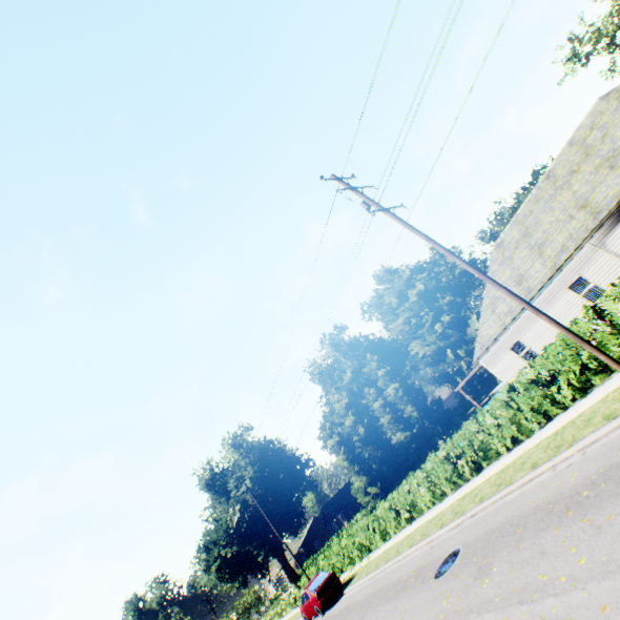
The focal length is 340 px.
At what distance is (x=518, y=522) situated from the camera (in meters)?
7.85

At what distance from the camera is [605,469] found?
254 inches

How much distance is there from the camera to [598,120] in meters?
17.7

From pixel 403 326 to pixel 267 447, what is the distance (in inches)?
1216

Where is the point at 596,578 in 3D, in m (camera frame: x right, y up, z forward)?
(3.98, -3.71, 4.53)

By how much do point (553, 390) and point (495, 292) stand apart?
501 inches

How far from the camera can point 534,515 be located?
294 inches

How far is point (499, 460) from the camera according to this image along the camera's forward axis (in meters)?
13.2

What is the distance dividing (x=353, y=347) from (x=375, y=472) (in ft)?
84.0

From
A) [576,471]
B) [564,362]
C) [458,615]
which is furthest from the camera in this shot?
[564,362]

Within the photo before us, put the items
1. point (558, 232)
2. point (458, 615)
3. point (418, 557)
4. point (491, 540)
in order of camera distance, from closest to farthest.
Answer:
point (458, 615), point (491, 540), point (418, 557), point (558, 232)

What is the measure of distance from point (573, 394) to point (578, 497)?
7.05 meters

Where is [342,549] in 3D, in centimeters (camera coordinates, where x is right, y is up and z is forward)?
(249, -1782, 2503)

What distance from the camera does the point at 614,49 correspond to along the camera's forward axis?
37.4 m

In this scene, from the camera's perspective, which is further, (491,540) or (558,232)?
(558,232)

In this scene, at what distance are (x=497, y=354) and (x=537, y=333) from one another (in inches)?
112

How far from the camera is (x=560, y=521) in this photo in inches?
251

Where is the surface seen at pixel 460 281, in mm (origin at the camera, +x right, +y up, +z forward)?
(23234, 4391, 50643)

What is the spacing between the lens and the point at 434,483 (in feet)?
54.1

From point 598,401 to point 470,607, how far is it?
21.1 ft

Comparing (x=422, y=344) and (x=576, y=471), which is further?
(x=422, y=344)

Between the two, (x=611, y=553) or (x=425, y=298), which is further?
(x=425, y=298)

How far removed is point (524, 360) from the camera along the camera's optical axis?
20.4 m
